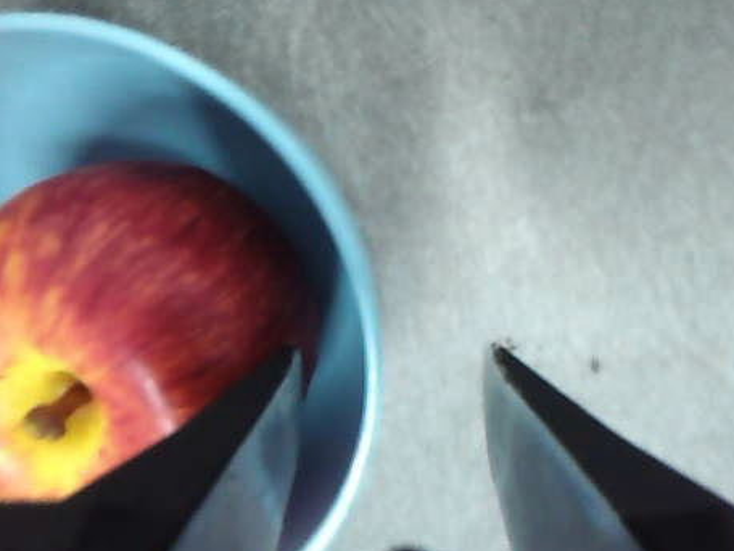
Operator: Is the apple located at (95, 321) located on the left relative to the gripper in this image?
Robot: Yep
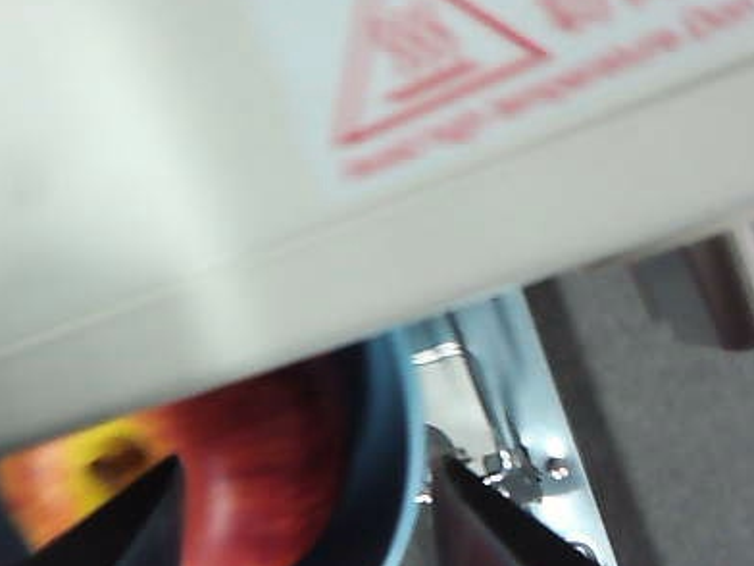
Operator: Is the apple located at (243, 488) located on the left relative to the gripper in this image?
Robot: Yep
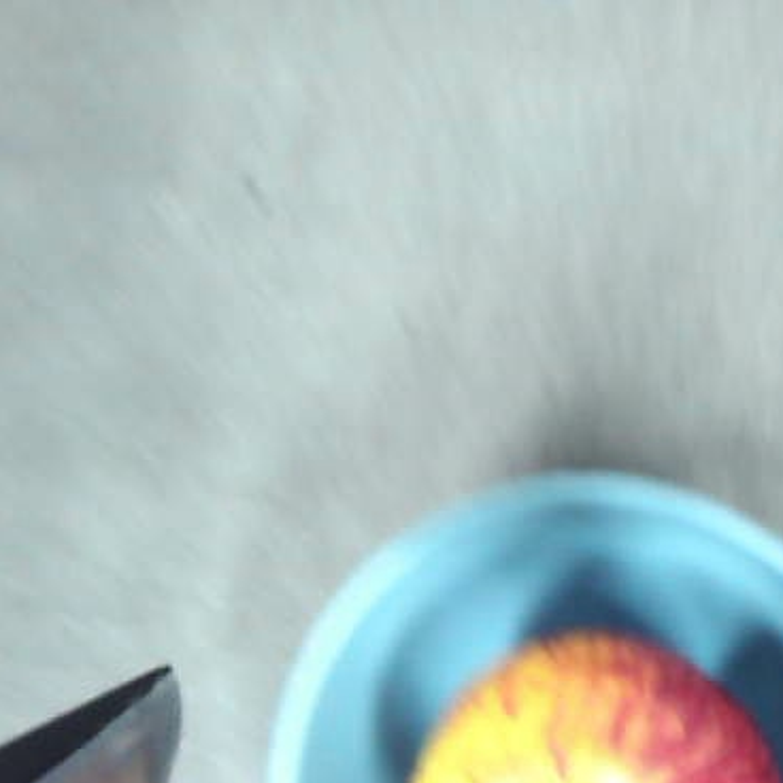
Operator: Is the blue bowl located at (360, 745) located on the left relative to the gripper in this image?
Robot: Yep
